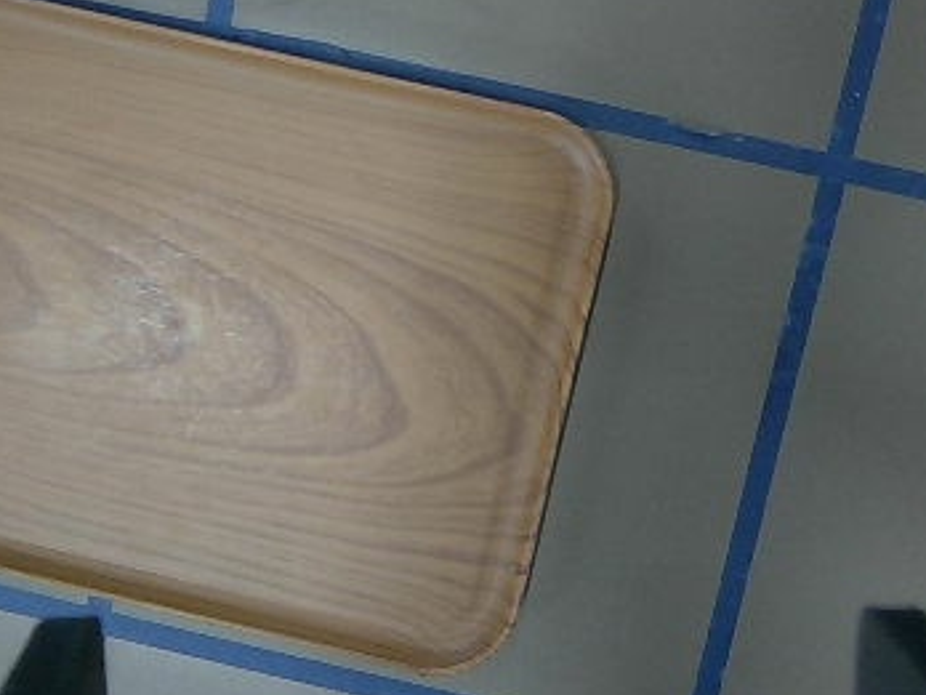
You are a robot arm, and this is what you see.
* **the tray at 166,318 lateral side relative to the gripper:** left
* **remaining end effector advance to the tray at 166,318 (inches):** 12.9
